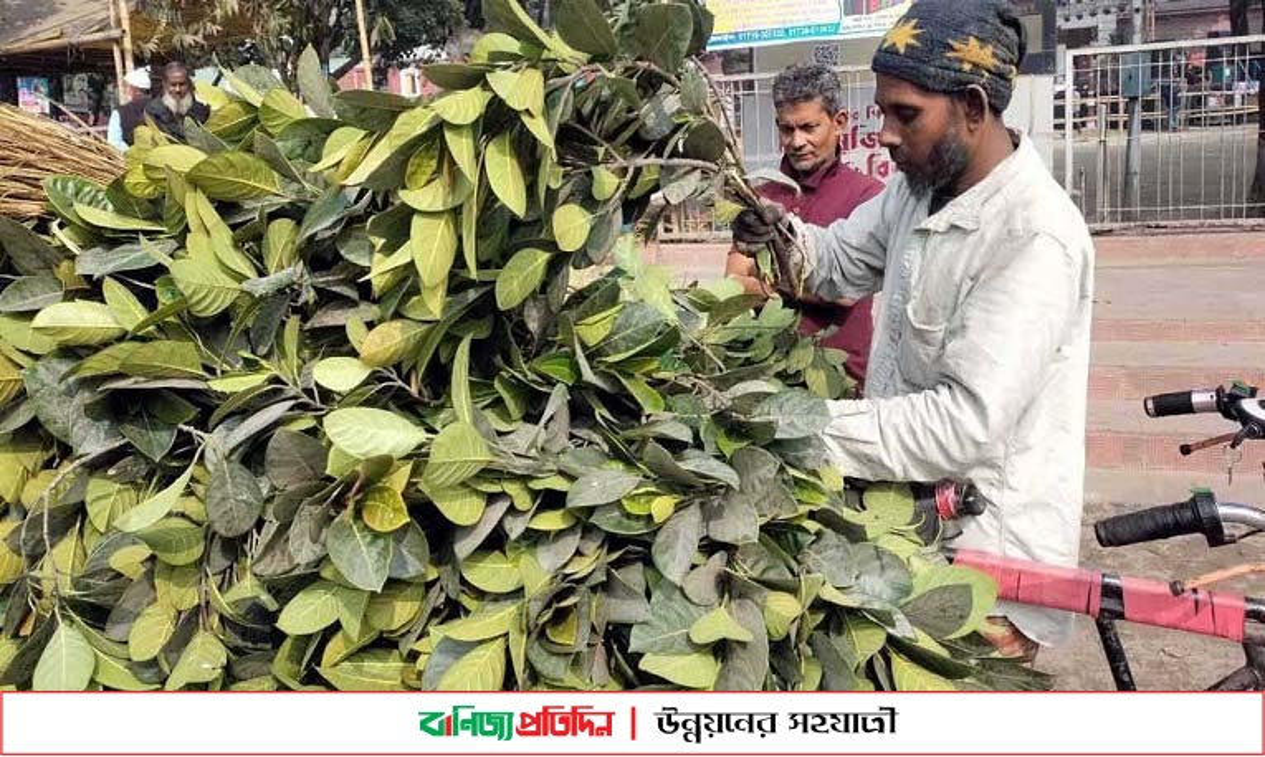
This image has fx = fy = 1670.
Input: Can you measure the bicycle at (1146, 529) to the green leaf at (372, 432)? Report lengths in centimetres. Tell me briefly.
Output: Looks like 103 cm.
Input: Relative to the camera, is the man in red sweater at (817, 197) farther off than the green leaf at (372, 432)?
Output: yes
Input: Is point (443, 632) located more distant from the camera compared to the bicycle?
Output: no
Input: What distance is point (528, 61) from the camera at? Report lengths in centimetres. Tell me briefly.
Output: Around 186 cm.
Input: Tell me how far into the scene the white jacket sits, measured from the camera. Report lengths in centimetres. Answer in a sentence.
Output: It's roughly 201 cm from the lens.
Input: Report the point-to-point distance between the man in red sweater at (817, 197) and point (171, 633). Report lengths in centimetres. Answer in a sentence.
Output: I'd say 177 cm.
